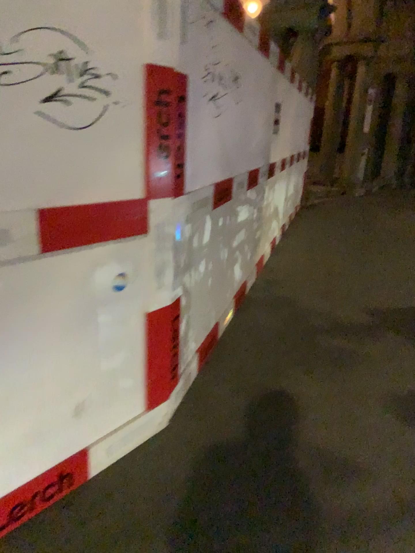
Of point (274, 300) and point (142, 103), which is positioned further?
point (274, 300)

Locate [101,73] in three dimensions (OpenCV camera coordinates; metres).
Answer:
(-0.36, -0.68, 1.58)

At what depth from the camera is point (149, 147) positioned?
6.00ft

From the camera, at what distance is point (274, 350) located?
317cm

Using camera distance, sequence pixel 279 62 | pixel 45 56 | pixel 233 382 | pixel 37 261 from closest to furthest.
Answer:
pixel 45 56 → pixel 37 261 → pixel 233 382 → pixel 279 62

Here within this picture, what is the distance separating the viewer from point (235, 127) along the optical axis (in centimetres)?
296

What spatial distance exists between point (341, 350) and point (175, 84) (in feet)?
7.18

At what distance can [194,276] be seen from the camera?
98.0 inches

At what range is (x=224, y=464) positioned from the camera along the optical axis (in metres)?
2.04

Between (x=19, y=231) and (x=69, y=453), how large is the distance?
3.08ft

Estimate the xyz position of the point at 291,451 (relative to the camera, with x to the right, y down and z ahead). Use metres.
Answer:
(0.40, 0.85, 2.14)

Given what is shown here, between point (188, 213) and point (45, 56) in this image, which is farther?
point (188, 213)

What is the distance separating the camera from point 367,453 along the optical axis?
2162 millimetres

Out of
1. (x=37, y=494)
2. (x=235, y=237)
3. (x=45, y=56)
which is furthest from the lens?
(x=235, y=237)

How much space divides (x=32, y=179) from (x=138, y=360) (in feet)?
3.11

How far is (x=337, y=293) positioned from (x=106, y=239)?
10.0 feet

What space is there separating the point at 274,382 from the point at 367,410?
539 millimetres

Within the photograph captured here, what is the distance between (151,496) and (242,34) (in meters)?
2.62

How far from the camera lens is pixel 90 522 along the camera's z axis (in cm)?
171

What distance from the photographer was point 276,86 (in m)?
4.52

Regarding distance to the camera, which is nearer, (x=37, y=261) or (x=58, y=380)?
(x=37, y=261)

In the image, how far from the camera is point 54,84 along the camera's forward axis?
145cm

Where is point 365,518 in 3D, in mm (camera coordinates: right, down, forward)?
(621, 971, 1789)
